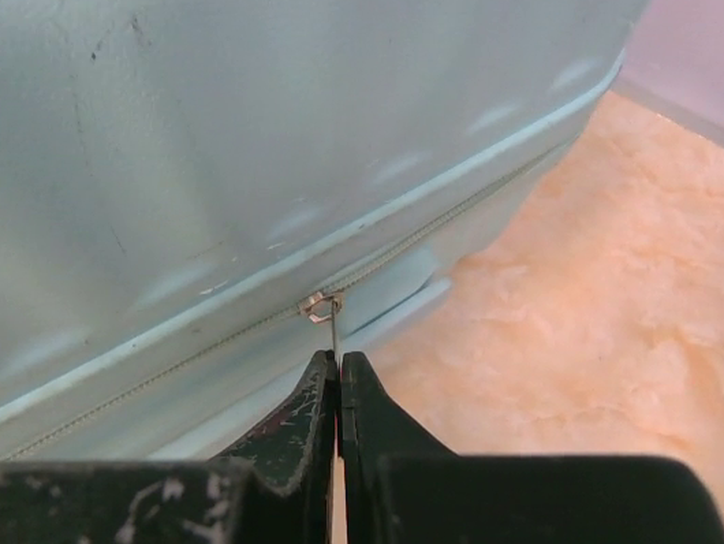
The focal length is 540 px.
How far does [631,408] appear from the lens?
28.3cm

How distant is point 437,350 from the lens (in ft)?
0.940

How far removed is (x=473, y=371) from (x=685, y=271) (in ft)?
0.488

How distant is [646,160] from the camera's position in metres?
0.350

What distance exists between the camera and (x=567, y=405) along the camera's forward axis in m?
0.281

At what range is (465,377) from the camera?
28.2cm

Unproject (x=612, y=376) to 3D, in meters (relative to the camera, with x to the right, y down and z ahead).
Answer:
(0.137, 0.057, 0.289)

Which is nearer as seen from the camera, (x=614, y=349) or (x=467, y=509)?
(x=467, y=509)

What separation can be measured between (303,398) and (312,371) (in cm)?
1.8

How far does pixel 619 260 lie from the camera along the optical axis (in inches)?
12.55

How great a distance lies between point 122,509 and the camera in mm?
32

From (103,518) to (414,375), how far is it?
25.6 cm

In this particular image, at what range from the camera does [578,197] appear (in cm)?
33.4

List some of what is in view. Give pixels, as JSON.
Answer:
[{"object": "slider", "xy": [318, 306]}]

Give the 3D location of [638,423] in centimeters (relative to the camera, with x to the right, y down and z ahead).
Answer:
(14.7, 8.0, 28.0)

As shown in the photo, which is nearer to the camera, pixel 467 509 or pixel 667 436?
pixel 467 509

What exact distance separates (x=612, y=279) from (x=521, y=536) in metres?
0.314

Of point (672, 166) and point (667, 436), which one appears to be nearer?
point (667, 436)
